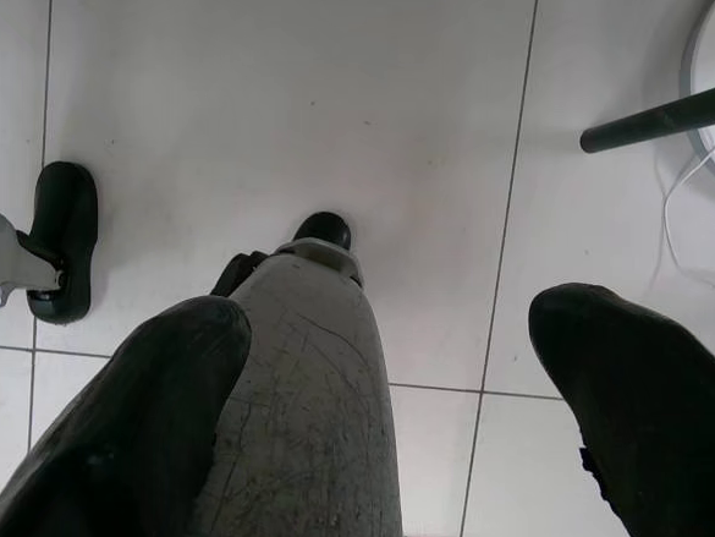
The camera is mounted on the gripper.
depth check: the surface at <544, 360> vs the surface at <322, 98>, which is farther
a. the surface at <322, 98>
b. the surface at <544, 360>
a
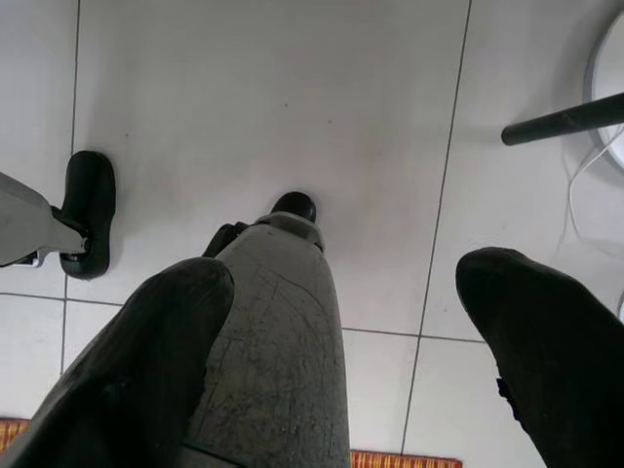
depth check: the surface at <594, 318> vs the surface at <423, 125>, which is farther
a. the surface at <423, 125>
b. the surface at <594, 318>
a
